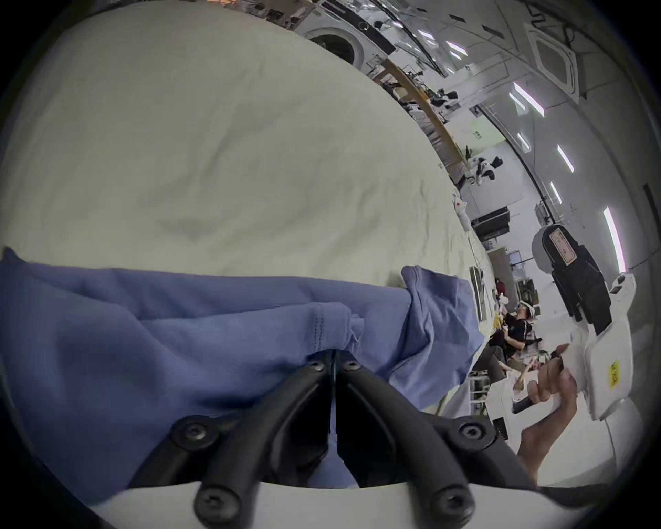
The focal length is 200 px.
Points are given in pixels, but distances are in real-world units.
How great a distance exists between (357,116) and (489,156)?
5.02 m

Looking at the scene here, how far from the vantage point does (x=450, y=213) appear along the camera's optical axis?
1.630ft

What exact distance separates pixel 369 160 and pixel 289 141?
0.13m

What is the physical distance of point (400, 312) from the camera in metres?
0.15

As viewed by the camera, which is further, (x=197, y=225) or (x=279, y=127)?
(x=279, y=127)

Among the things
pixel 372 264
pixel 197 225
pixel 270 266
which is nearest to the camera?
pixel 197 225

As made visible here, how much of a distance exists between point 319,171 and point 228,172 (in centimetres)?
8.3

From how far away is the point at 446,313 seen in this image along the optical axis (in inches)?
6.58

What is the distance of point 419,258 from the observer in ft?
0.82

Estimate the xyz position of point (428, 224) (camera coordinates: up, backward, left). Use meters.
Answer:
(0.073, -0.320, -0.174)

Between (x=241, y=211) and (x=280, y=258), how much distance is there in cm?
3.7

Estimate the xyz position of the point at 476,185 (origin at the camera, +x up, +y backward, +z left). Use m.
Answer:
(1.813, -3.438, -3.343)

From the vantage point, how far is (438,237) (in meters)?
0.34

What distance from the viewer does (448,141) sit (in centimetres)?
150.5

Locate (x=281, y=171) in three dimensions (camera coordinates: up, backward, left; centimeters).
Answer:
(7.1, -13.5, 3.7)

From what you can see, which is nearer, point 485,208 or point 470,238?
point 470,238

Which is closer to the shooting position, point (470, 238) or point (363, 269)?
point (363, 269)

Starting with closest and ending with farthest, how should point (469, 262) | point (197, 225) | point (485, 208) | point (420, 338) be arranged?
point (197, 225) < point (420, 338) < point (469, 262) < point (485, 208)

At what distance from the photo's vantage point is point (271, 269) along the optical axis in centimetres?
11.1

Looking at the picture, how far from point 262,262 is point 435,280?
0.580ft

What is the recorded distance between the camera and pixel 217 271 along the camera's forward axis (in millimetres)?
90

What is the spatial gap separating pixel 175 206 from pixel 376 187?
213 millimetres

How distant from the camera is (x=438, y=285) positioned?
193 millimetres
